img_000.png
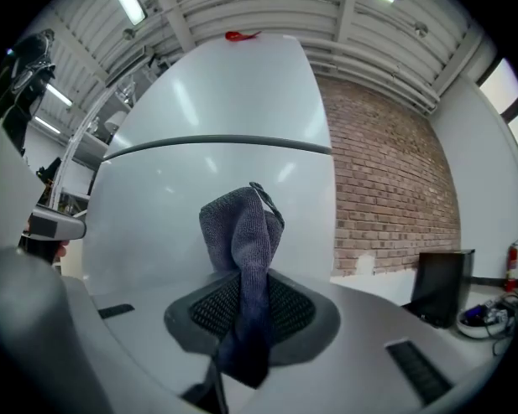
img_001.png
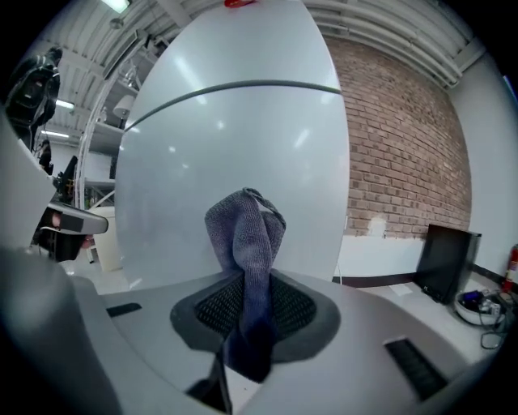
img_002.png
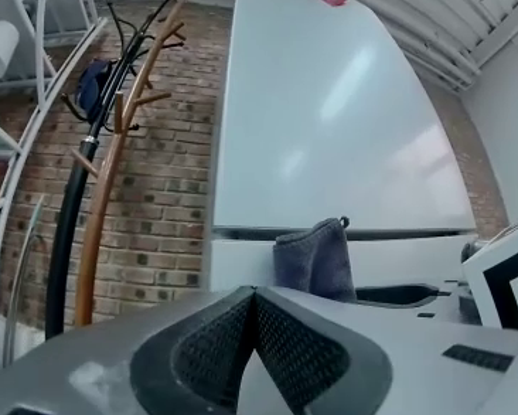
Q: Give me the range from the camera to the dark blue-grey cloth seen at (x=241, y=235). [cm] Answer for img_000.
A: approximately 10.0 centimetres
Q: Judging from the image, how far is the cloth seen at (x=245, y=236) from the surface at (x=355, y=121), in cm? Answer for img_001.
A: approximately 102.0 centimetres
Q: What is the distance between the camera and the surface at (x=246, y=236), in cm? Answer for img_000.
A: approximately 9.9 centimetres
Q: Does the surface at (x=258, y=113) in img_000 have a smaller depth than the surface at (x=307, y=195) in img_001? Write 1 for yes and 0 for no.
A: 0
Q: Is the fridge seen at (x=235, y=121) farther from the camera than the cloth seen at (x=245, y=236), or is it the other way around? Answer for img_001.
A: the fridge
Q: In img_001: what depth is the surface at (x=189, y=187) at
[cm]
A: approximately 15.3 centimetres
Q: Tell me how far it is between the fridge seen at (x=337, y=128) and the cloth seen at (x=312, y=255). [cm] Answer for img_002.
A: approximately 19.3 centimetres
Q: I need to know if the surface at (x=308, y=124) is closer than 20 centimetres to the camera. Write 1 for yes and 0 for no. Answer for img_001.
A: 1
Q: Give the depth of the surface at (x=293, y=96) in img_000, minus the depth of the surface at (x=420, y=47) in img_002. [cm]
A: -130.3 centimetres
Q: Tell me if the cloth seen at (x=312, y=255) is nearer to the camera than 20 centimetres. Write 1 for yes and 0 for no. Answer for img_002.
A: 1
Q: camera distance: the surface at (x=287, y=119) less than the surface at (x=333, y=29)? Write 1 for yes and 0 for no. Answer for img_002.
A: 1
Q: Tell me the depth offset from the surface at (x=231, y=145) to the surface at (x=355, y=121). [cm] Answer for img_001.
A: approximately 44.4 centimetres
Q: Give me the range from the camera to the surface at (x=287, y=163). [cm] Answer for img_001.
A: approximately 13.1 centimetres
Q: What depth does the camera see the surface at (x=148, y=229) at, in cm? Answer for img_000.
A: approximately 13.0 centimetres
